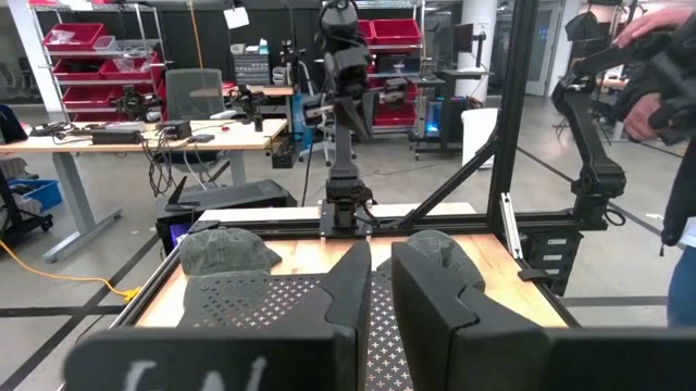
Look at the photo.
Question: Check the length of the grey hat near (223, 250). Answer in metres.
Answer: Approx. 0.176 meters

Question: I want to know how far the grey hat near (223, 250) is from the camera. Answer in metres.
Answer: Approx. 0.675 meters

